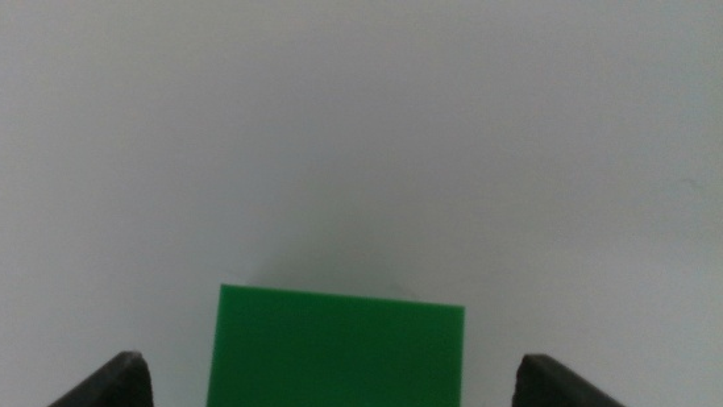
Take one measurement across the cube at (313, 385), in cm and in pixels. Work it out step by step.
Physical size ~ 5.1 cm
Edge pixels: (210, 379), (459, 395)
Size in the image = sqrt((459 - 210)**2 + (395 - 379)**2) = 250 px
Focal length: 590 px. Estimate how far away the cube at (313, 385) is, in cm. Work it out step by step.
Depth = focal length * physical size / size in the image = 590 * 5.1 / 250 = 12.0 cm
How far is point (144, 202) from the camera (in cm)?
16.4
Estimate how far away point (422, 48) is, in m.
0.172
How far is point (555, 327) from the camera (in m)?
0.169
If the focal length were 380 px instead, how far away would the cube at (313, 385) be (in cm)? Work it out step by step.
Depth = focal length * physical size / size in the image = 380 * 5.1 / 250 = 7.8 cm
